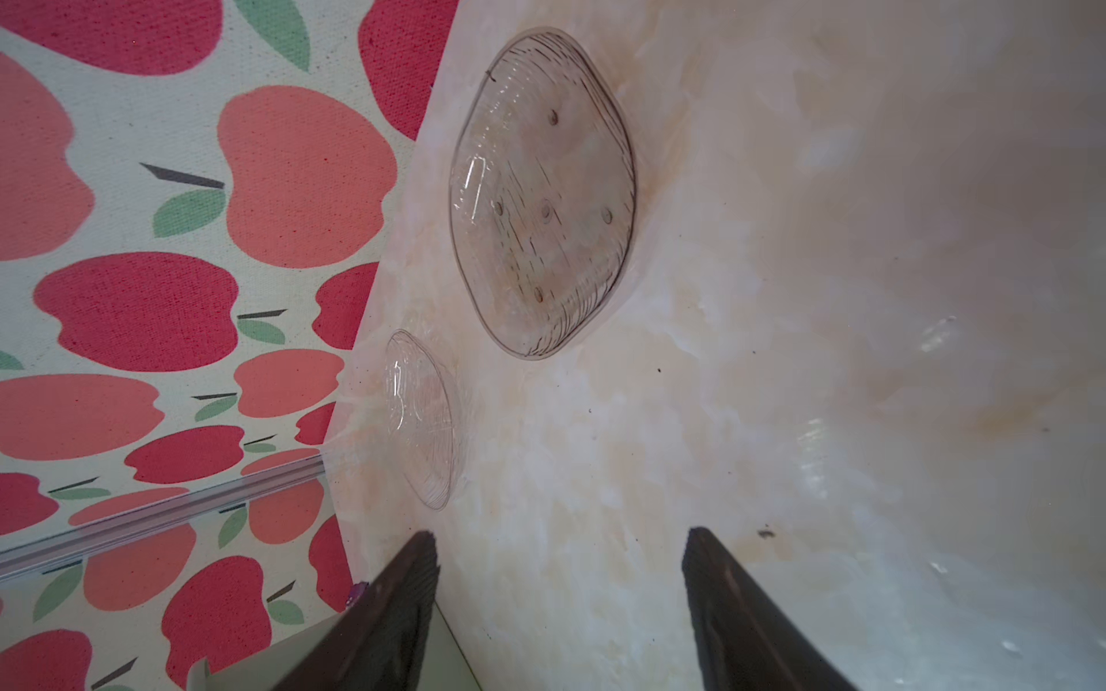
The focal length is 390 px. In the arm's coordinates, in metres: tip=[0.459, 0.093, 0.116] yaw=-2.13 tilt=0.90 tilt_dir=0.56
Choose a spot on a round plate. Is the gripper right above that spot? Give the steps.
Round plate: at (420, 416)
Where the gripper would land: (730, 439)
Gap right in the picture ≈ -0.302 m
Gap up in the picture ≈ -0.064 m, after correcting for the viewing angle (in raw pixels, the point is above the landing spot)
Picture right, in the arm's axes = (cos(yaw), sin(yaw)) = (cos(-2.13), sin(-2.13)) = (-0.531, -0.848)
Picture up, in the arm's axes = (-sin(yaw), cos(yaw)) = (0.848, -0.531)
Move = gap right × picture right + gap up × picture up = -0.302 × (-0.531, -0.848) + (-0.064) × (0.848, -0.531) = (0.106, 0.290) m
New position = tip + move = (0.459, 0.093) + (0.106, 0.290) = (0.565, 0.383) m
Distance to move = √(0.106² + 0.290²) = 0.309 m
Lined up (within 0.02 m)? 0.309 ≥ 0.02, so no
